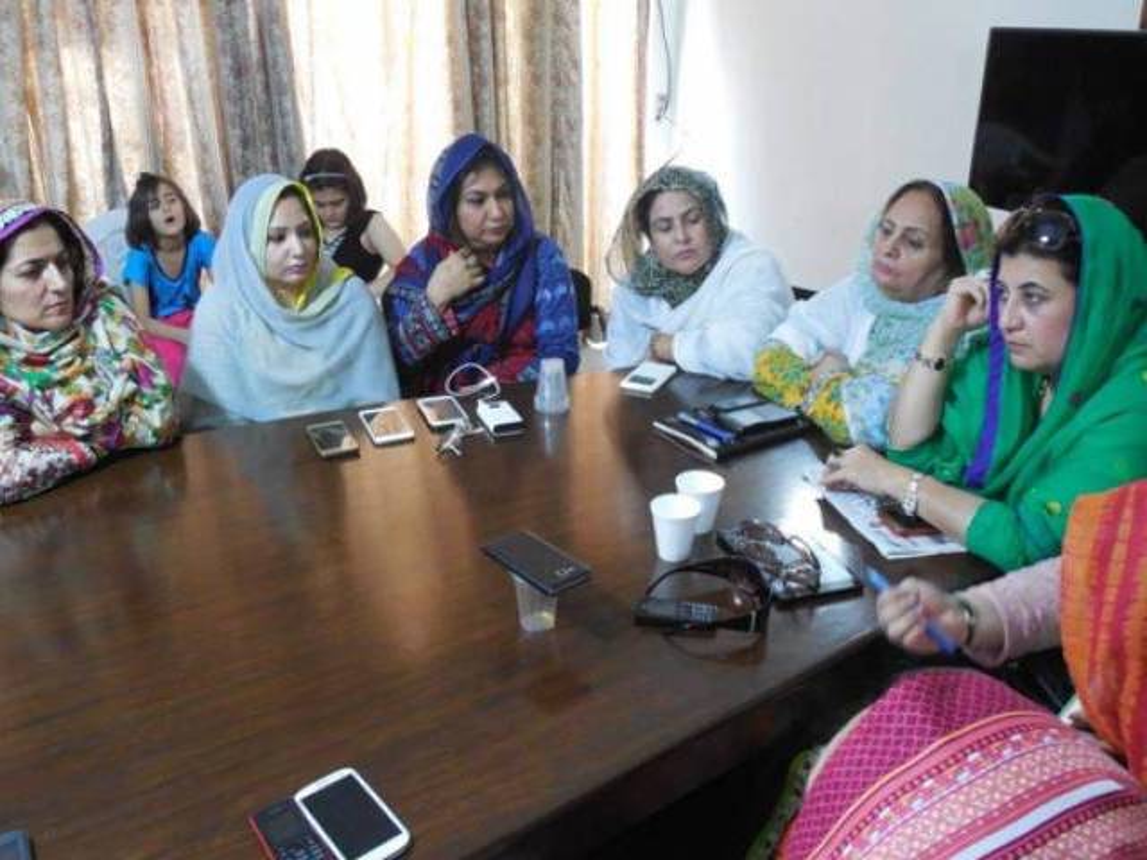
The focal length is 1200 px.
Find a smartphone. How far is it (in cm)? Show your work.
Location: (536, 561)
Opposite edges: (486, 543), (583, 581)
Size in pixels = √((583 - 486)² + (581 - 543)²) = 104 px
True size ≈ 12.1 cm
Distance = focal length · true size / size in pixels = 1200 · 12.1 / 104 = 139.6 cm
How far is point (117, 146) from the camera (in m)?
3.19
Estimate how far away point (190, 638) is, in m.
1.38
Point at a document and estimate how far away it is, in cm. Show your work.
Location: (880, 531)
Opposite edges: (805, 479), (966, 550)
Size in pixels = √((966 - 805)² + (550 - 479)²) = 176 px
True size ≈ 23.1 cm
Distance = focal length · true size / size in pixels = 1200 · 23.1 / 176 = 157.5 cm
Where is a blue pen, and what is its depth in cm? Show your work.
Location: (929, 624)
Opposite edges: (864, 568), (956, 651)
Size in pixels = √((956 - 864)² + (651 - 568)²) = 124 px
True size ≈ 13.8 cm
Distance = focal length · true size / size in pixels = 1200 · 13.8 / 124 = 133.5 cm
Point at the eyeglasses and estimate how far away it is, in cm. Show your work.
Location: (708, 597)
Opposite edges: (633, 608), (769, 590)
Size in pixels = √((769 - 633)² + (608 - 590)²) = 137 px
True size ≈ 16.1 cm
Distance = focal length · true size / size in pixels = 1200 · 16.1 / 137 = 141.0 cm
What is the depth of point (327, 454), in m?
1.83
